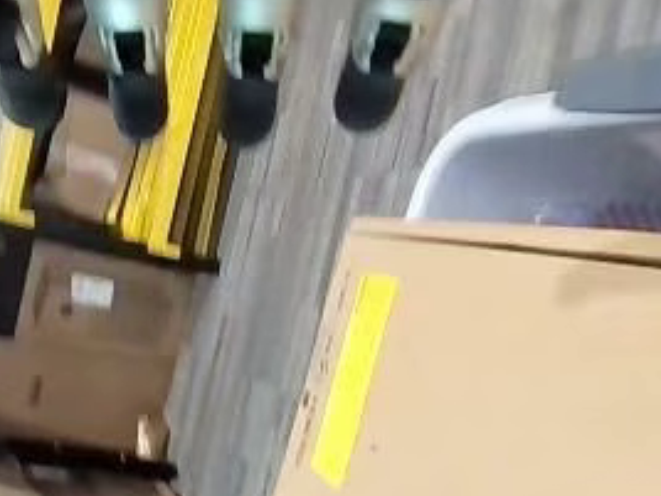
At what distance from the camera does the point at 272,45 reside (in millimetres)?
173

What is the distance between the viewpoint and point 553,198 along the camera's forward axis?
441 millimetres

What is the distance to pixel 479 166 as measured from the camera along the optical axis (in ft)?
1.553

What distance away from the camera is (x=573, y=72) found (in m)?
0.449

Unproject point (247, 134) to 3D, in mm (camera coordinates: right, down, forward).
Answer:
(-22, -29, 204)

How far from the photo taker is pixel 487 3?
1.369 m

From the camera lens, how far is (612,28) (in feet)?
3.748

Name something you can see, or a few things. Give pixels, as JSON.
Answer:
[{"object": "cardboard box", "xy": [588, 482]}]

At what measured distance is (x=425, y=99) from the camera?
145.5cm

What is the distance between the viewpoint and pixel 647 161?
0.390m
